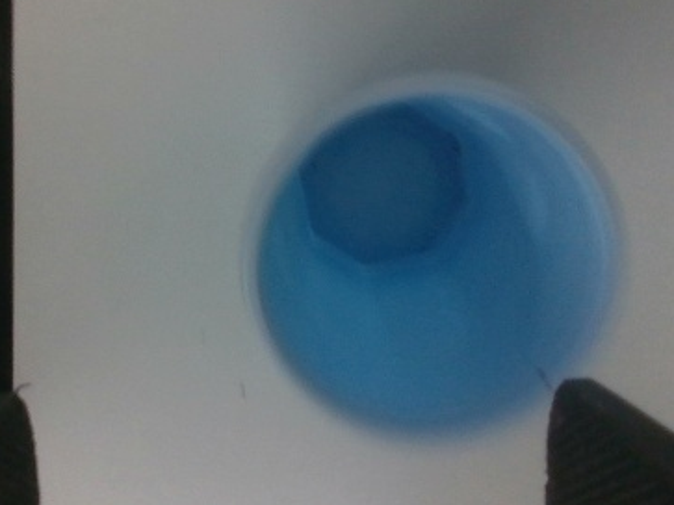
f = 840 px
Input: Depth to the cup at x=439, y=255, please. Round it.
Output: around 23 cm
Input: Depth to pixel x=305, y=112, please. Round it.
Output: around 23 cm
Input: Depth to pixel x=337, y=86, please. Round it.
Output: around 23 cm
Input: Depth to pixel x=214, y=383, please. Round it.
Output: around 24 cm
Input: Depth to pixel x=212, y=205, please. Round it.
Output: around 23 cm
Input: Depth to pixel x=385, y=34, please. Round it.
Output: around 22 cm
